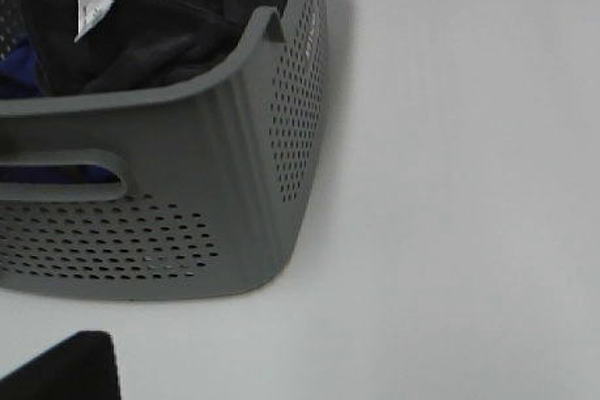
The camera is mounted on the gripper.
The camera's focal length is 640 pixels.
Break down the path from the hand to the towel at 154,0 into its three gripper-frame parts. (Unit: inches) Left: 5.8 in; up: 1.8 in; forward: 14.7 in.
How far apart are the jaw tips and the basket at 194,182? (Unit: inches) Around 9.8 in.
